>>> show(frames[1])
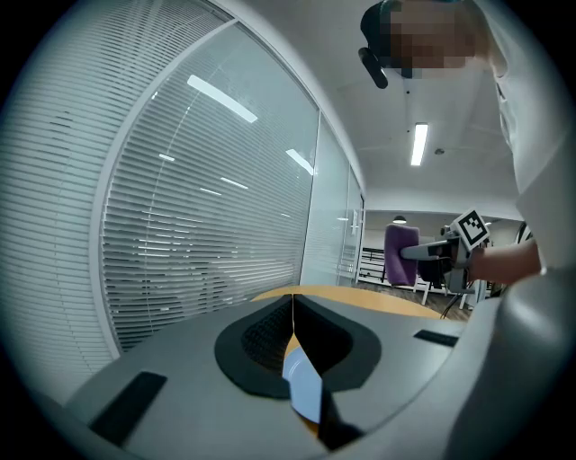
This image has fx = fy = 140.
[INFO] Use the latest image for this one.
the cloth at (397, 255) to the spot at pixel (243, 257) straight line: 605mm
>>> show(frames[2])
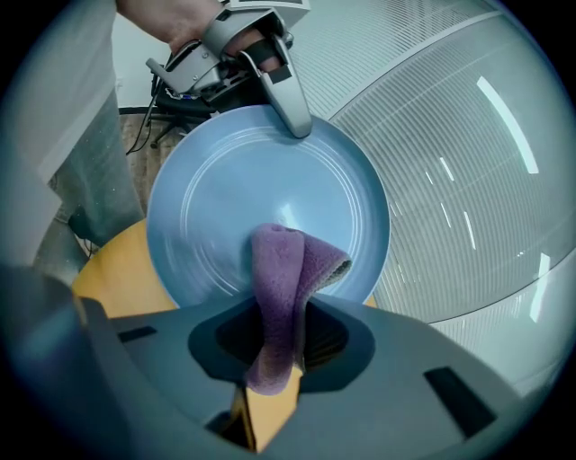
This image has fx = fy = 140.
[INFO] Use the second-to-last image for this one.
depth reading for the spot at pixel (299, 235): 997mm
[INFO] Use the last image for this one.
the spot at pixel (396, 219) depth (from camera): 455mm
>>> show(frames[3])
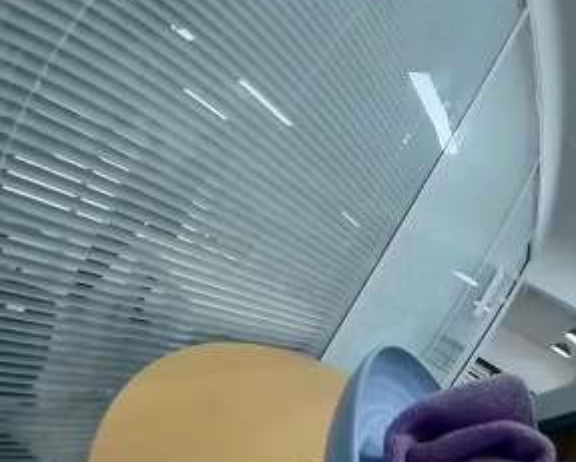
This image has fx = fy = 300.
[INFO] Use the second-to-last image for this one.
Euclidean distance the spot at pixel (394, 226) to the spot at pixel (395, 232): 24mm
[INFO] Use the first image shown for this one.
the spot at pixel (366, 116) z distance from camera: 2076mm
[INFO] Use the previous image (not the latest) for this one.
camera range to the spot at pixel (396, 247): 472mm
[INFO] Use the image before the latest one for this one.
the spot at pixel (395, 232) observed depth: 468mm
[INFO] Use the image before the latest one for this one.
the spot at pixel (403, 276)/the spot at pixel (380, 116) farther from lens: The spot at pixel (403, 276)
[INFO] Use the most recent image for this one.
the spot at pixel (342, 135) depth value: 729mm
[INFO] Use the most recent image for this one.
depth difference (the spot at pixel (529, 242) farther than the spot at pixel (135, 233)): 1909mm
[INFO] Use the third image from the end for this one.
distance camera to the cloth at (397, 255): 238mm
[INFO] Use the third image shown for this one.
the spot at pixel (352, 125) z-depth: 736mm
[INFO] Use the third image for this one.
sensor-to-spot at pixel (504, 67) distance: 1062mm
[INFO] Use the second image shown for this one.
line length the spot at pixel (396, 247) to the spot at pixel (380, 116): 551mm
